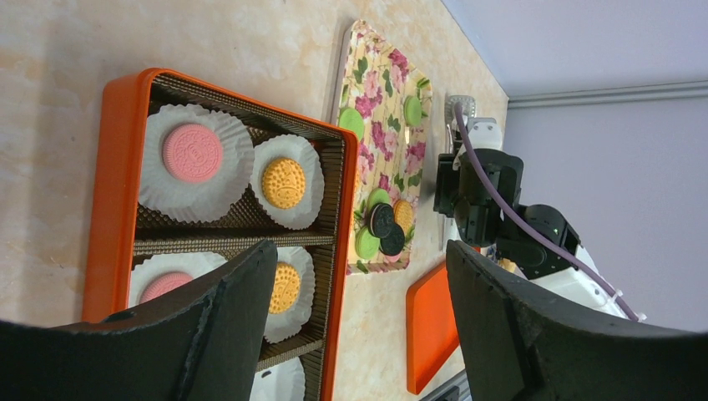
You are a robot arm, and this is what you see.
Sweeping your eyes across from the right edge, would the paper liner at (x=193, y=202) be seen after or before the midpoint?
After
Passing an item from the spot of the paper liner to the spot of the black cookie at (x=394, y=241), which image direction does it move: right or left?
Right
Cropping steadily from the right border, which object starts losing pixels first: the black cookie at (x=394, y=241) or the orange cookie at (x=284, y=175)?
The black cookie
If a level laser beam moves downward across the image from its top, which of the black cookie at (x=394, y=241) or the pink cookie at (x=193, y=150) does it cross first?
The pink cookie
Once the picture is rotated 180 degrees, which would have the larger top-origin y pixel value, the black cookie at (x=394, y=241) or the pink cookie at (x=193, y=150)?
The pink cookie
Making a collage where they overlap and the real depth order is kept, which of the orange cookie at (x=284, y=175) or the black cookie at (x=394, y=241) goes in front?
The orange cookie
